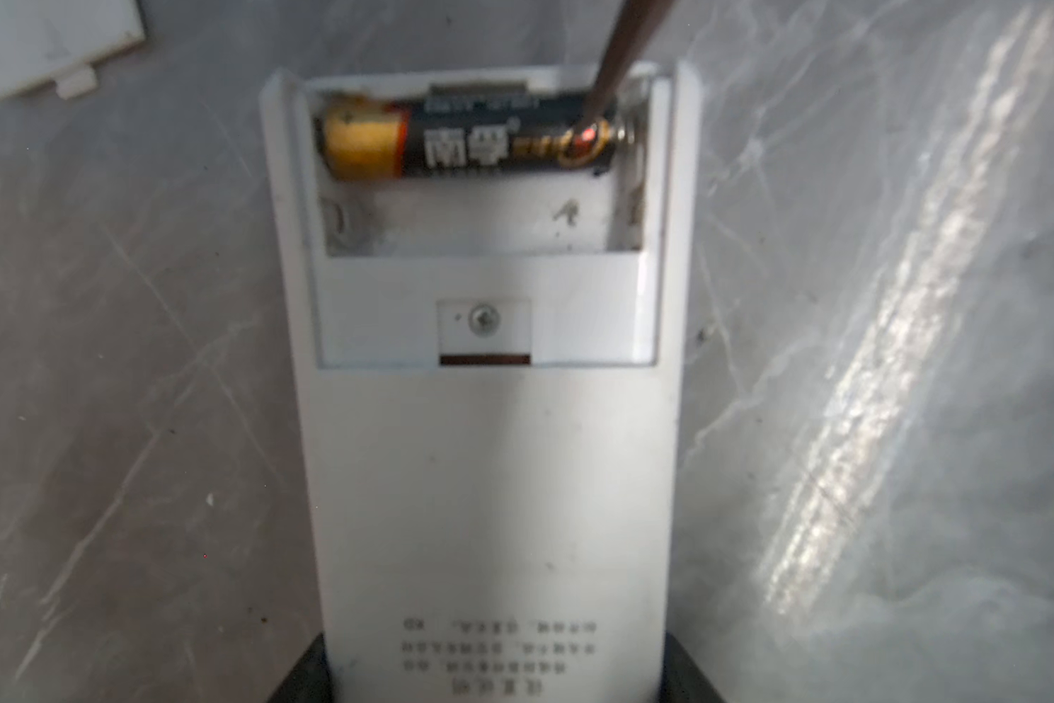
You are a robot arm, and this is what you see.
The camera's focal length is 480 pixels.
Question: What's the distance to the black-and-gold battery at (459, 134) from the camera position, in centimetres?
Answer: 6.7 cm

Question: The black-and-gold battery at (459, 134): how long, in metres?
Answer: 0.044 m

